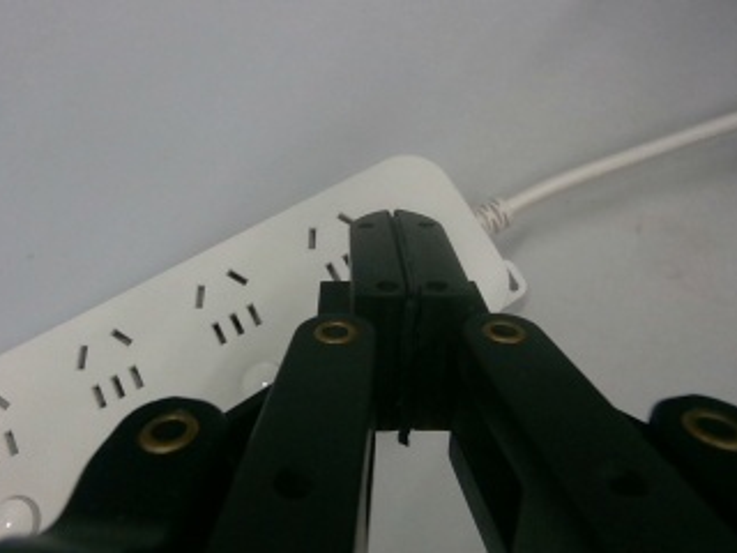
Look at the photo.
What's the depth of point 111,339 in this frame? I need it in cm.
16.2 centimeters
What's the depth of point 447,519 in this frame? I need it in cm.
17.5 centimeters
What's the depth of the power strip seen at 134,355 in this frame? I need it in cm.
16.0 centimeters
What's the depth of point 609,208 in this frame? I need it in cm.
20.8 centimeters
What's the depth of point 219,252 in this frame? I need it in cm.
17.0 centimeters
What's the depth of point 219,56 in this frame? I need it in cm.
23.0 centimeters
